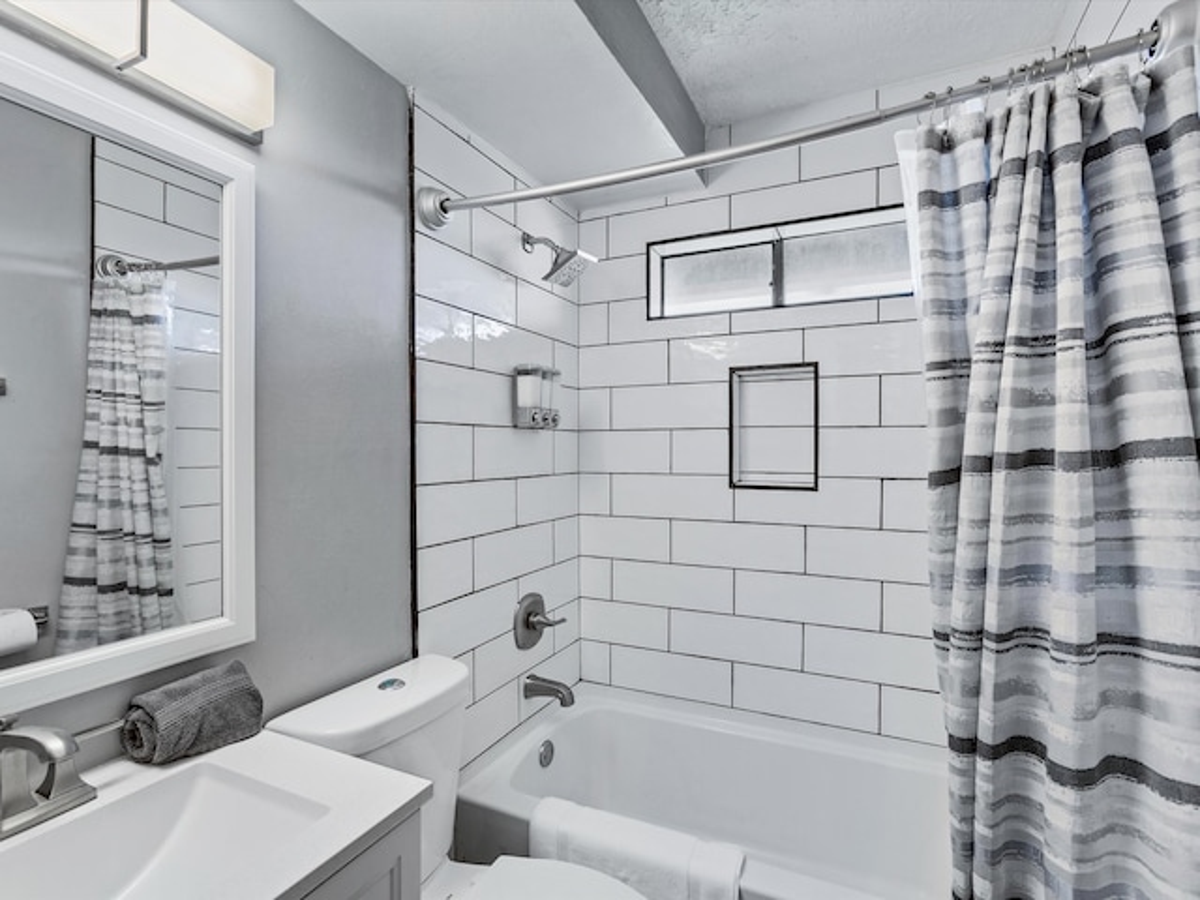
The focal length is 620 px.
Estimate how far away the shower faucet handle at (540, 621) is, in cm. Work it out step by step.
Edges: (522, 651), (564, 617)
Real size ≈ 17.7 cm
Size in the image = √((564 - 522)² + (651 - 617)²) = 54 px
Distance = focal length · real size / size in the image = 620 · 17.7 / 54 = 203.2 cm
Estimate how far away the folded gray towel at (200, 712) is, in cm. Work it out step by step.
Edges: (120, 740), (260, 692)
Real size ≈ 24.4 cm
Size in the image = √((260 - 120)² + (740 - 692)²) = 148 px
Distance = focal length · real size / size in the image = 620 · 24.4 / 148 = 102.2 cm
